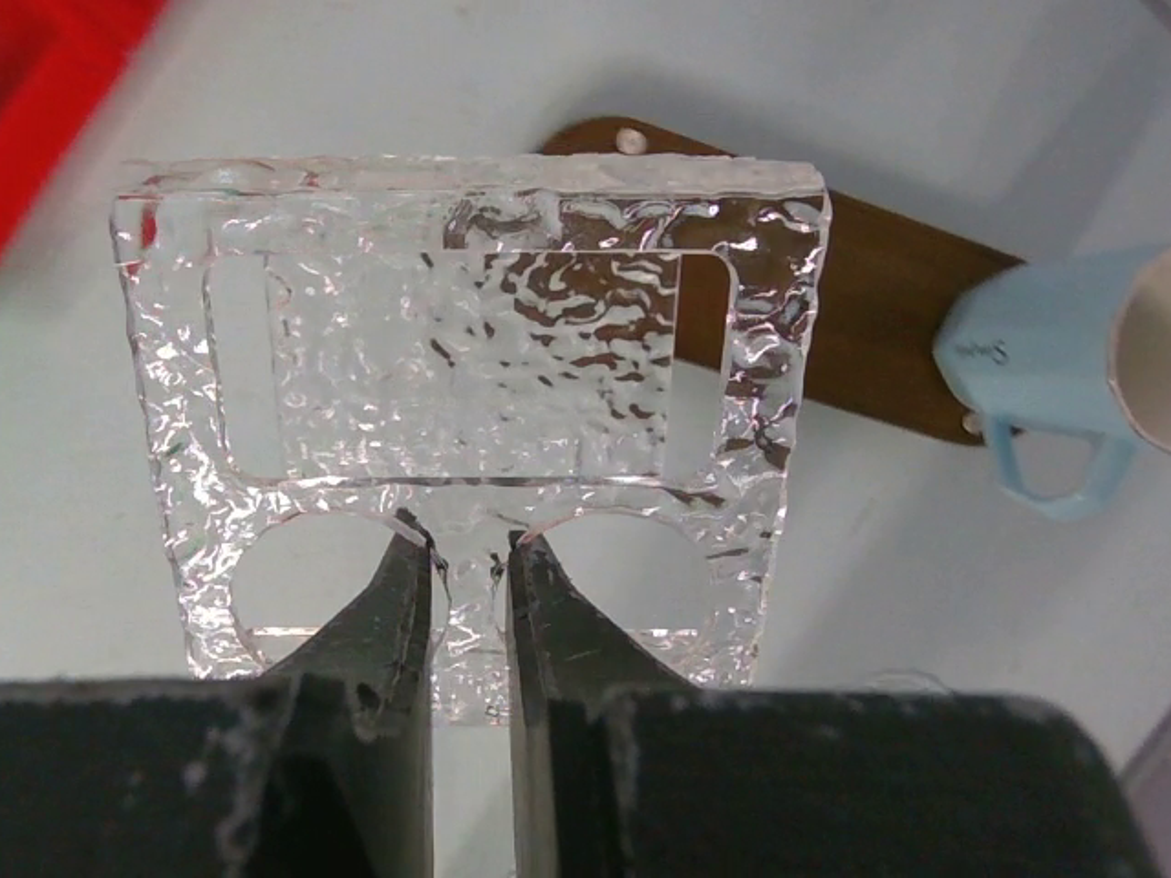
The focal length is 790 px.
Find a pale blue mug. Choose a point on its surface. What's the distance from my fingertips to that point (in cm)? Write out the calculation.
Where the fingertips would meet: at (473, 533), depth ≈ 14.9 cm
Pale blue mug: at (1093, 346), depth ≈ 29.5 cm
Forward = object depth - fingertip depth = 29.5 - 14.9 = 14.6 cm
Right of the fingertips ≈ 23.4 cm
Down from the fingertips ≈ -5.3 cm
Distance = √(forward² + right² + down²) = √(14.6² + 23.4² + (-5.3)²) = 28.1 cm
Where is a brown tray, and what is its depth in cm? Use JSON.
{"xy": [904, 266], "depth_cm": 39.0}
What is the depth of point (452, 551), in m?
0.132
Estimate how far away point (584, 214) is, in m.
0.109
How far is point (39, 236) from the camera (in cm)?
36.1
